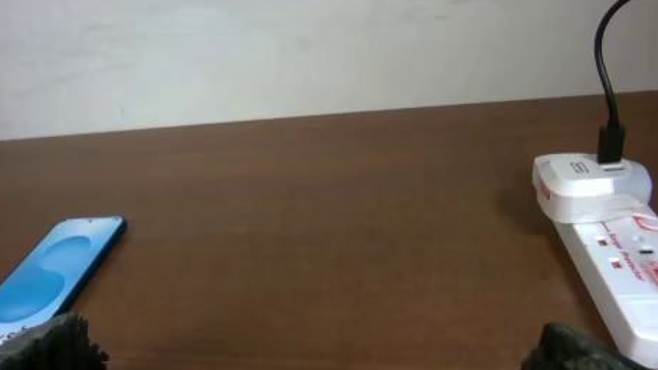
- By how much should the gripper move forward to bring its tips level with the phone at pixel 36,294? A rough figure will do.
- 220 millimeters.
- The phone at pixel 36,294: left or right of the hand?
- Left.
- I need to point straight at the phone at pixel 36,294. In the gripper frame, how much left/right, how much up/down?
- Left by 222 millimeters; down by 171 millimeters.
